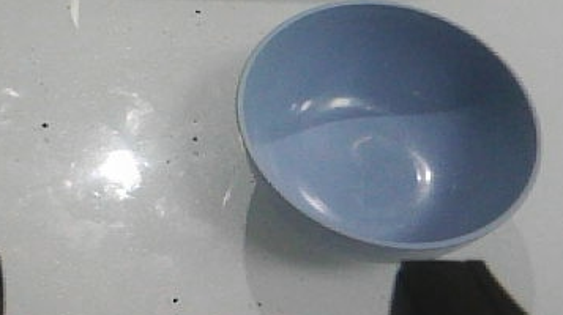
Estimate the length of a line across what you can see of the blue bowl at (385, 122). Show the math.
Real size ≈ 13.3 cm
Opposite edges: (246, 64), (528, 185)
Size in pixels = sqrt((528 - 246)^2 + (185 - 64)^2) = 307 px
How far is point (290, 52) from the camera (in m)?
0.382
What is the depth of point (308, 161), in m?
0.389
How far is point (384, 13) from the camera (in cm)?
38.4
